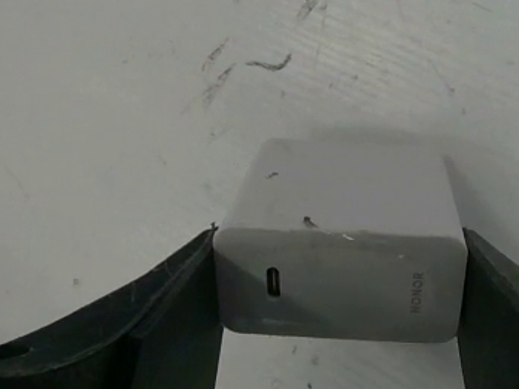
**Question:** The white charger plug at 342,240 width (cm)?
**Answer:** About 5.3 centimetres, judging by the image.

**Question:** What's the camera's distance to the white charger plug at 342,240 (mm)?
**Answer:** 124 millimetres, roughly.

